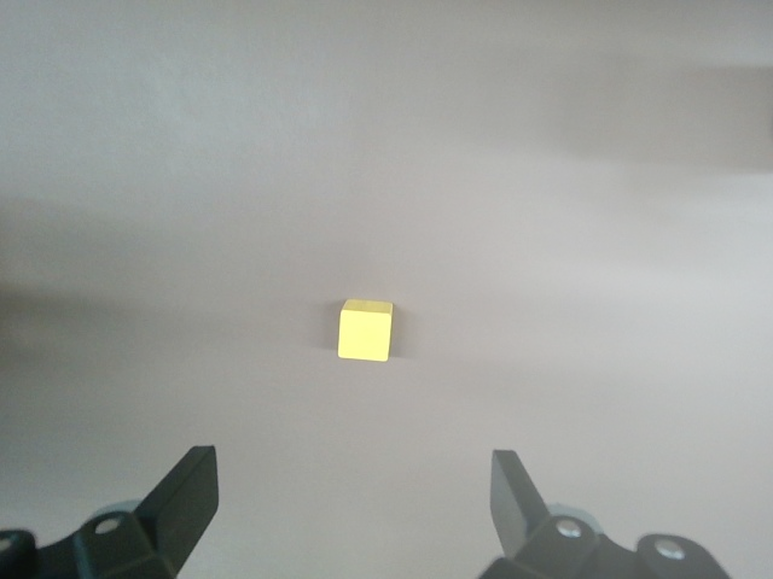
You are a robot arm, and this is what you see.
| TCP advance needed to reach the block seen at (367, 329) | 0.291 m |
